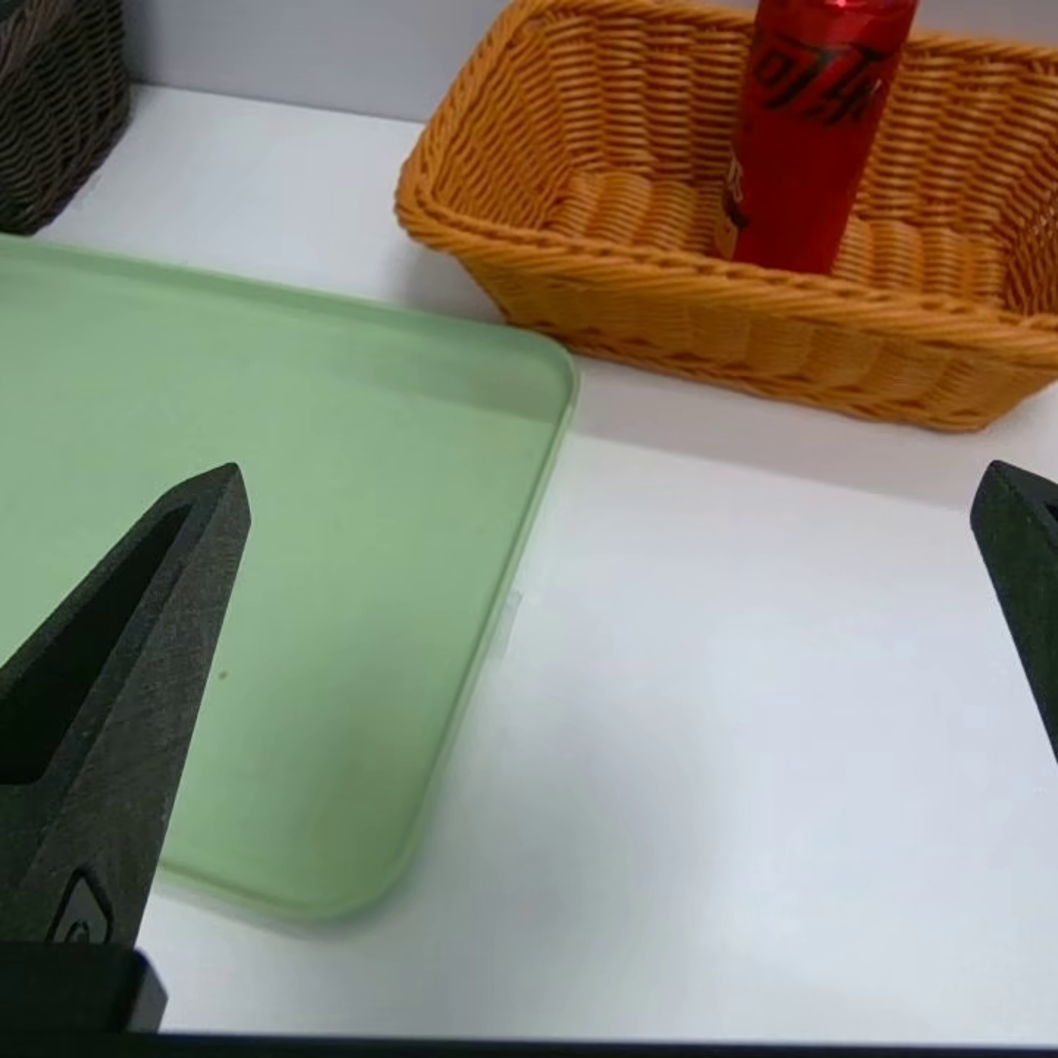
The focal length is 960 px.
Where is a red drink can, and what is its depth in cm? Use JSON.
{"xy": [775, 193], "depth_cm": 39.0}
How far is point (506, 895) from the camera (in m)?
0.31
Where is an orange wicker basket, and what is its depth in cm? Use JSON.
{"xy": [1004, 284], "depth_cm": 44.7}
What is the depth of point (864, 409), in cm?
40.9
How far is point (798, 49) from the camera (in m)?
0.34
